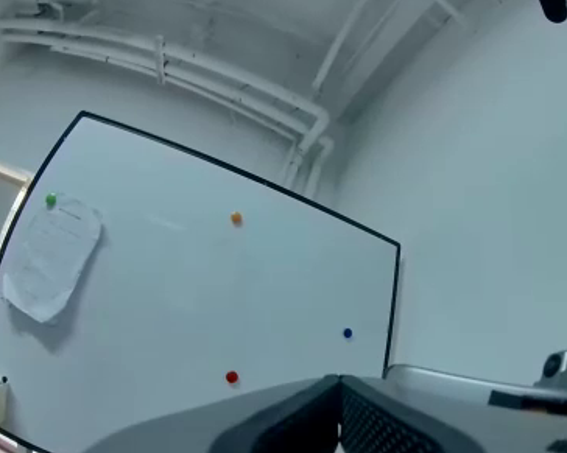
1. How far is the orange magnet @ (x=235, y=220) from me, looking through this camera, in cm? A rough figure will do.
Around 66 cm.
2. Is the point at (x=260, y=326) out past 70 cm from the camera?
no
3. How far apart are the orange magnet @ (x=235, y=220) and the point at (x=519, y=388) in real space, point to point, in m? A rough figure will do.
Approximately 0.66 m.
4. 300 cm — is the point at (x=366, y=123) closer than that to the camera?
yes
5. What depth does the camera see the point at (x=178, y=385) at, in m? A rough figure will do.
Depth: 0.48 m.
